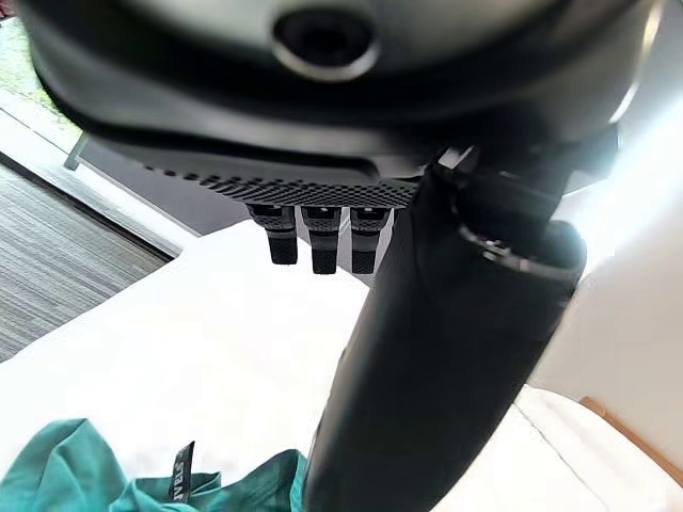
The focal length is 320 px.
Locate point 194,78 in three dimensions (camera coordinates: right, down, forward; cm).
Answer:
(-2.5, -2.9, 4.9)

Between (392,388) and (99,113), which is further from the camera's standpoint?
(392,388)

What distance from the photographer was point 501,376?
7.2 centimetres

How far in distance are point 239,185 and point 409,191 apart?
4.2 cm

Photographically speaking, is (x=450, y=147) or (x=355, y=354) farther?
(x=355, y=354)

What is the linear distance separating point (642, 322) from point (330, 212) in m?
1.408

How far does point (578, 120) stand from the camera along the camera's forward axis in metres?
0.057

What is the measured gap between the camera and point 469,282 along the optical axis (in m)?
0.067

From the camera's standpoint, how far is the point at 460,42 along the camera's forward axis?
46 millimetres

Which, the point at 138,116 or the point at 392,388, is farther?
the point at 392,388

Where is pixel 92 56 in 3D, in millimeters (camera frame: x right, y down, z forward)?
(-37, -30, 45)

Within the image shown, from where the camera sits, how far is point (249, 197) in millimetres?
87

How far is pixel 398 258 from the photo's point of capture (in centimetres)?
7.7

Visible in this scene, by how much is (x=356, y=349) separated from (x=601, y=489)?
2.814 ft

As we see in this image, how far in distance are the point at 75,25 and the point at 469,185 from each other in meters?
0.066

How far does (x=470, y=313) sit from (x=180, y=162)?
0.066 metres

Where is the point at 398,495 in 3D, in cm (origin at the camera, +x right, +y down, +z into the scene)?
(1.1, 6.2, 8.8)

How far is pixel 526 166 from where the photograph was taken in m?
0.063

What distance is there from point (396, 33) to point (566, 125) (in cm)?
3.5

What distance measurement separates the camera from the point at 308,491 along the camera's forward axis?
103mm

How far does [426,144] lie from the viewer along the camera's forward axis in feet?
0.197
